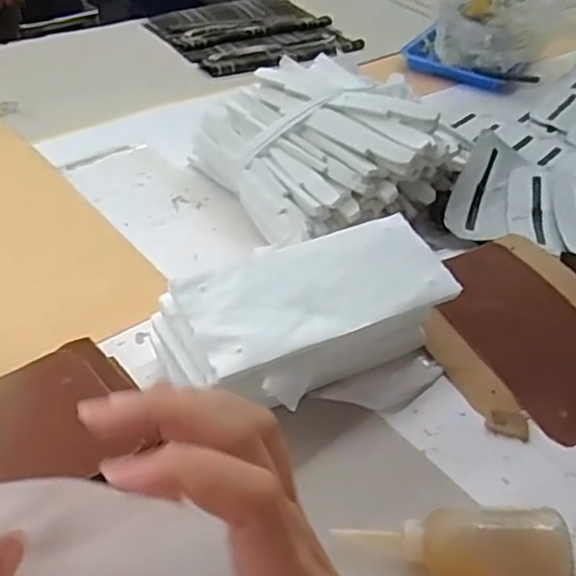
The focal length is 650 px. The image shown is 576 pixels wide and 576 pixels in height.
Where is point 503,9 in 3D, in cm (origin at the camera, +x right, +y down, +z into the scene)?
(38.3, -49.6, 116.9)

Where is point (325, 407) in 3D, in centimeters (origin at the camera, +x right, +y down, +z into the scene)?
(3.4, 11.1, 60.6)

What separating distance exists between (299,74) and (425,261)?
1.163ft

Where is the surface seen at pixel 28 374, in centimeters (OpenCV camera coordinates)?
(-23.9, 8.0, 59.4)

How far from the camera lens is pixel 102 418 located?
0.21 m

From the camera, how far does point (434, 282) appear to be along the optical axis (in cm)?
61.5

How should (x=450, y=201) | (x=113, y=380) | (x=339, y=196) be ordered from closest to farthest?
1. (x=113, y=380)
2. (x=339, y=196)
3. (x=450, y=201)

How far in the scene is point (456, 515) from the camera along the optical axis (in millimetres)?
488

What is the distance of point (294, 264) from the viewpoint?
61.5cm

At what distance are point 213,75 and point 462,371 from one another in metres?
0.75

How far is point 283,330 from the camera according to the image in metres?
0.56

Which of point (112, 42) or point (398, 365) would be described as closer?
point (398, 365)

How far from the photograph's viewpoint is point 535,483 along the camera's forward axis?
1.891 feet

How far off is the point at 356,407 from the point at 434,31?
0.94m

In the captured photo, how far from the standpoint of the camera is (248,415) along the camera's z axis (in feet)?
0.72

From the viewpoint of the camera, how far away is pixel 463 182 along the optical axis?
33.52 inches

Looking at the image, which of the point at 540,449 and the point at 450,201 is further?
the point at 450,201

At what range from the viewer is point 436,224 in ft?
2.73

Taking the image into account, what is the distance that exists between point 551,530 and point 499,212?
47.7cm

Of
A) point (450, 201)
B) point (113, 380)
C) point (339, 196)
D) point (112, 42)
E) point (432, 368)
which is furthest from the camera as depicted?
point (112, 42)

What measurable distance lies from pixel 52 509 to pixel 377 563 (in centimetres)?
34.4

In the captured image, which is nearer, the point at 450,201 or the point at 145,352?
the point at 145,352

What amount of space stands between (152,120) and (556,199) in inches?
22.31
